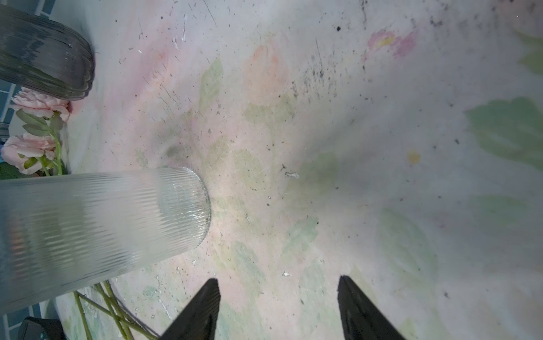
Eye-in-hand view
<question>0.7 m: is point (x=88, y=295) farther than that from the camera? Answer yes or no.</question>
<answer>No.</answer>
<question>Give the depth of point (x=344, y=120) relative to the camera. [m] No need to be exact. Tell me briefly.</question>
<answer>Around 0.14 m.</answer>
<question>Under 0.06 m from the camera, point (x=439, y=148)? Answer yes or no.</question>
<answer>No.</answer>
